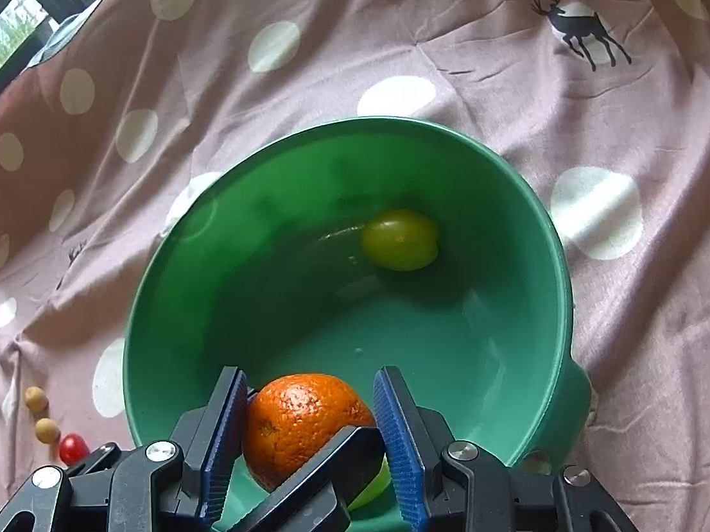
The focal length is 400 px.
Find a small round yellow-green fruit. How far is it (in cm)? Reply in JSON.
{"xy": [400, 239], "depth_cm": 20.5}
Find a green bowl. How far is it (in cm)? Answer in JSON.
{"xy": [345, 130], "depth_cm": 19.7}
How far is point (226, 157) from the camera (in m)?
0.36
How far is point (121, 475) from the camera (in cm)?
6.7
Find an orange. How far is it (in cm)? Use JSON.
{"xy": [306, 426], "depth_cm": 9.8}
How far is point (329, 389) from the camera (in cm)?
10.5
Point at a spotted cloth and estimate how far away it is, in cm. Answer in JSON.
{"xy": [505, 27], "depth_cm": 27.5}
